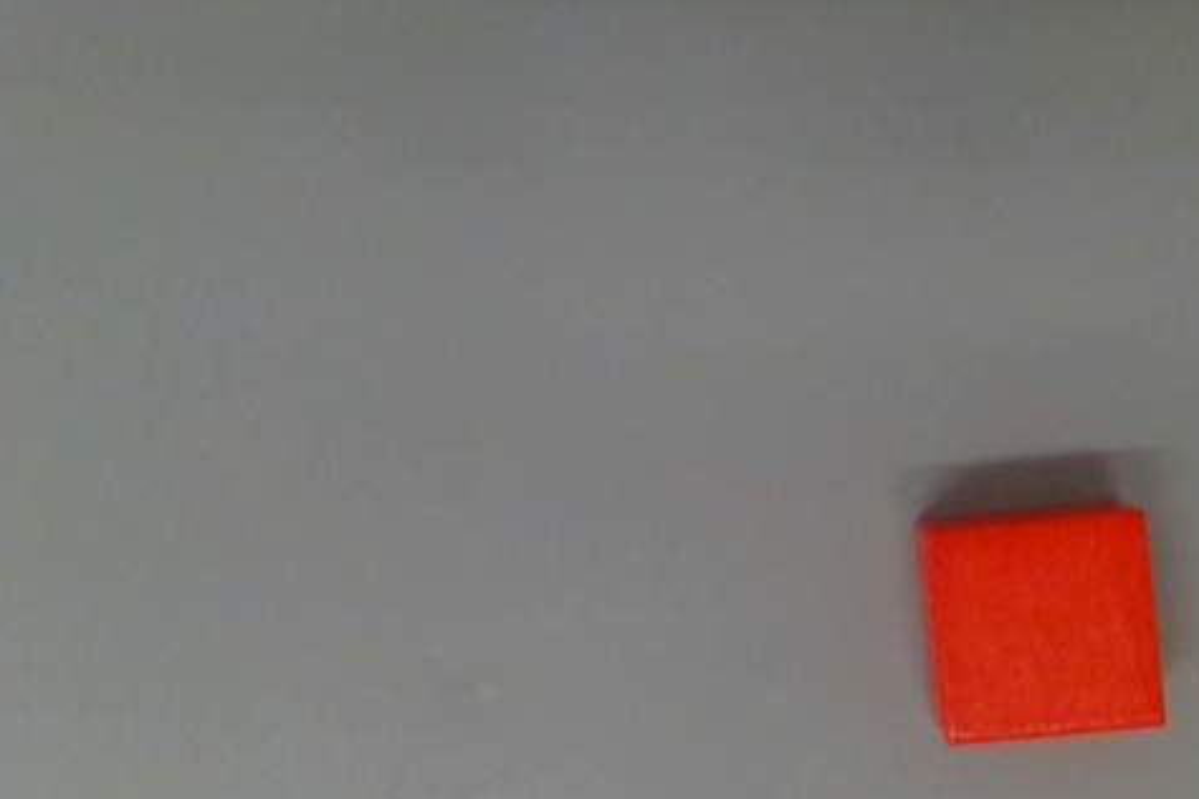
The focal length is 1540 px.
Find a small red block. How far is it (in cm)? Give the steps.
Pixel: (1040, 597)
Opposite edges: (930, 633), (1155, 613)
Apparent size = √((1155 - 930)² + (633 - 613)²) = 226 px
Real size ≈ 4.6 cm
Depth = focal length · real size / apparent size = 1540 · 4.6 / 226 = 31.3 cm
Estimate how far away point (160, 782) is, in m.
0.334
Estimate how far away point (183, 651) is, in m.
0.335
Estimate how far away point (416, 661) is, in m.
0.335
